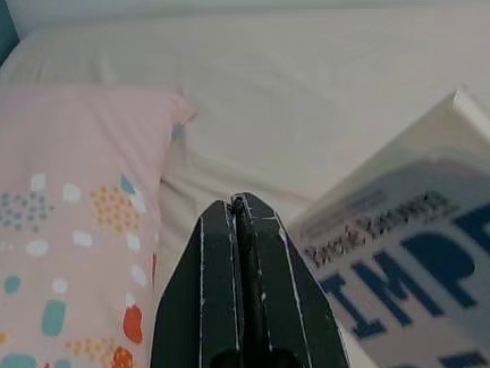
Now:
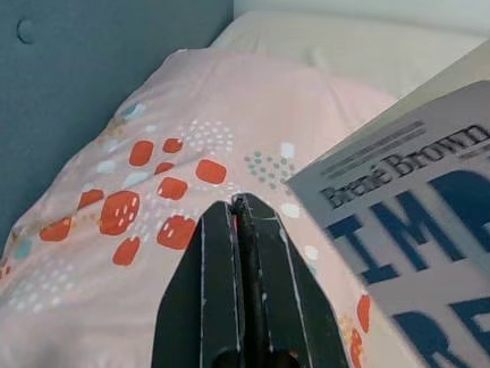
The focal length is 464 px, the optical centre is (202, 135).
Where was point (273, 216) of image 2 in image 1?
on the gripper
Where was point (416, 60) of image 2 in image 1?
[197, 46]
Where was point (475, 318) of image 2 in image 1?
moved
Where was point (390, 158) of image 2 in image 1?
moved
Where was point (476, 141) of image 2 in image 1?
moved
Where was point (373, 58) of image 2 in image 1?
[157, 53]
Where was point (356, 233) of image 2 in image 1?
moved
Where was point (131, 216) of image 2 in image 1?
out of view
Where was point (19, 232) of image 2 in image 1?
out of view
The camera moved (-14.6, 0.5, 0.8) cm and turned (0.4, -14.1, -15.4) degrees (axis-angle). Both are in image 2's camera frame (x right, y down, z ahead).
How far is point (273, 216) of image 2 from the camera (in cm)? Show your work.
Match in image 1: it moves with the camera, so can't triangulate
Depth ≈ 9.2 cm
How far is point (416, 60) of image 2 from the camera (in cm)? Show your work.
Match in image 1: (197, 46)
Lens distortion: small
Corrected for the turn = (197, 46) rotated by (-0.4, 14.1, 15.4) degrees = (336, 64)
Shift in x = 336 − 416 = -80 px
Pixels from centre = 336 − 202 = 134 px
Depth = (focal length × move right − pixels from centre × move ahead) ÷ shift = (464 × (-14.6) − 134 × 0.8) ÷ (-80) = (-6774.4 − 107.2) ÷ (-80) = -6881.6 ÷ (-80) = 86.0 cm
